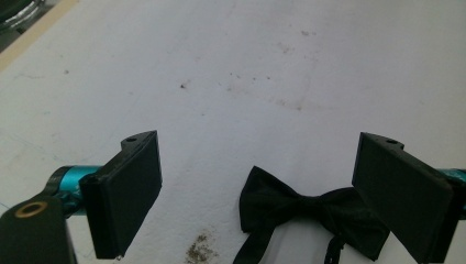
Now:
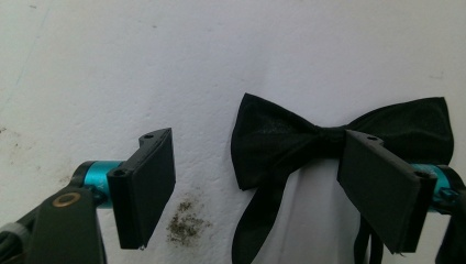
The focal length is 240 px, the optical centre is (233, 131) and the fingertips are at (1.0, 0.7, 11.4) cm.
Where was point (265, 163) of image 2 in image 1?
[261, 215]
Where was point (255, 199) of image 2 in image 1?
[249, 239]
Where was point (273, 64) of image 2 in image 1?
[276, 149]
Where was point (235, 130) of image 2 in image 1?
[244, 189]
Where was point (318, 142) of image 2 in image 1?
[296, 204]
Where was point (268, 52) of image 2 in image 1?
[274, 141]
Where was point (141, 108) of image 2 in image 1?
[184, 165]
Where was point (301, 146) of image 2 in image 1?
[285, 205]
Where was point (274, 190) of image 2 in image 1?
[263, 234]
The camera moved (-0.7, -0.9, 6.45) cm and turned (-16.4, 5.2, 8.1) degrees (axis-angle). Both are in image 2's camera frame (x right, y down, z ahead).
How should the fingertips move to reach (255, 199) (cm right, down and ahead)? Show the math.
Match in image 1: (249, 239)
Lens distortion: small
Without the rotation = (249, 239) rotated by (16.4, -5.2, -8.1) degrees = (236, 162)
Shift in y = 162 - 199 = -37 px
Pixels from centre = 162 - 131 = 31 px
Depth = (focal length * move down - pixels from centre * move ahead) / shift = (240 * (-0.9) - 31 * 6.45) / (-37) = (-216 - 199.95) / (-37) = -415.95 / (-37) = 11.2 cm
Right of the camera = (x - centre x) * depth / focal length = (255 - 233) * 11.2 / 240 = 1.0 cm
Down from the camera = (y - centre y) * depth / focal length = (199 - 131) * 11.2 / 240 = 3.2 cm
Offset = (right, down, depth) - fingertips = (1.0, 3.2, 11.2) - (1.0, 0.7, 11.4) = (0.0, 2.5, -0.2) cm
Would closing now pinch that exact spot? no
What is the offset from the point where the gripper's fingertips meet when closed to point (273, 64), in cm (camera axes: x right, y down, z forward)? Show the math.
Match in image 1: (276, 149)
Lens distortion: small
Without the rotation = (276, 149) rotated by (16.4, -5.2, -8.1) degrees = (252, 75)
Shift in x = 252 - 273 = -21 px
Pixels from centre = 252 - 233 = 19 px
Depth = (focal length * move right - pixels from centre * move ahead) / shift = (240 * (-0.7) - 19 * 6.45) / (-21) = (-168 - 122.55) / (-21) = -290.55 / (-21) = 13.8 cm
Right of the camera = (x - centre x) * depth / focal length = (273 - 233) * 13.8 / 240 = 2.3 cm
Down from the camera = (y - centre y) * depth / focal length = (64 - 131) * 13.8 / 240 = -3.9 cm
Offset = (right, down, depth) - fingertips = (2.3, -3.9, 13.8) - (1.0, 0.7, 11.4) = (1.3, -4.6, 2.4) cm
Would closing now pinch that exact spot? no
